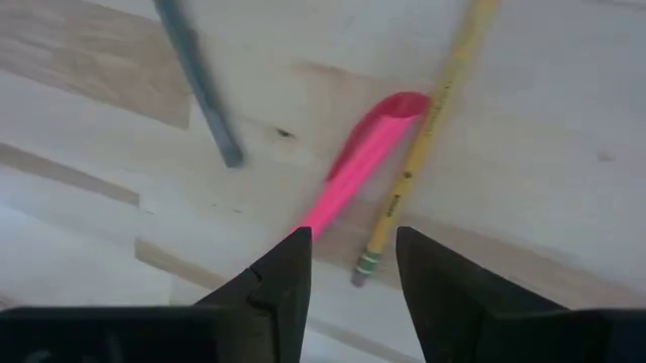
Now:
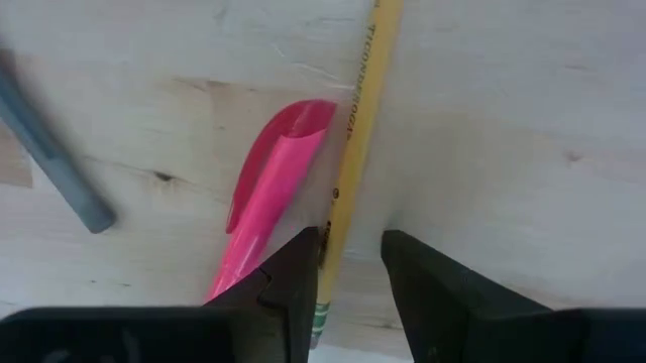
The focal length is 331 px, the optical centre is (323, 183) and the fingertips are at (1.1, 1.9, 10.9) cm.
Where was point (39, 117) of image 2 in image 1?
[207, 78]
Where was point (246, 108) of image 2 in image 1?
[355, 91]
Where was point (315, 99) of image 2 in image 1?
[412, 92]
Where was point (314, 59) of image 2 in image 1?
[416, 61]
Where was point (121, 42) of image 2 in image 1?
[275, 33]
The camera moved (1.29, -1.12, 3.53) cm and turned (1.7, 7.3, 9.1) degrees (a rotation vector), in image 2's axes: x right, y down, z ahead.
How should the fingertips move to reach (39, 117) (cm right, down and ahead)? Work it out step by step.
In image 1: (207, 78)
Lens distortion: small
Corrected for the turn = (207, 78) rotated by (-1.7, -7.3, -9.1) degrees = (143, 107)
Disparity in x = 143 − 39 = 104 px
Pixels from centre = 143 − 323 = -180 px
Depth = (focal length × move right − pixels from centre × move ahead) ÷ disparity = (331 × 1.29 − (-180) × 3.53) ÷ 104 = (426.99 − (-635.4)) ÷ 104 = 1062.39 ÷ 104 = 10.2 cm
Right of the camera ≈ -8.9 cm
Down from the camera ≈ -2.1 cm
Offset = (right, down, depth) − fingertips = (-8.9, -2.1, 10.2) − (1.1, 1.9, 10.9) = (-10.0, -4.0, -0.7) cm
Between the fingers? no
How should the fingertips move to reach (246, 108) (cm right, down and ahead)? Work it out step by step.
In image 1: (355, 91)
Lens distortion: small
Corrected for the turn = (355, 91) rotated by (-1.7, -7.3, -9.1) degrees = (299, 101)
Disparity in x = 299 − 246 = 53 px
Pixels from centre = 299 − 323 = -24 px
Depth = (focal length × move right − pixels from centre × move ahead) ÷ disparity = (331 × 1.29 − (-24) × 3.53) ÷ 53 = (426.99 − (-84.72)) ÷ 53 = 511.71 ÷ 53 = 9.7 cm
Right of the camera = (x − centre x) × depth ÷ focal length = (246 − 323) × 9.7 ÷ 331 = -2.3 cm
Down from the camera = (y − centre y) × depth ÷ focal length = (108 − 183) × 9.7 ÷ 331 = -2.2 cm
Offset = (right, down, depth) − fingertips = (-2.3, -2.2, 9.7) − (1.1, 1.9, 10.9) = (-3.4, -4.1, -1.2) cm
Between the fingers? no
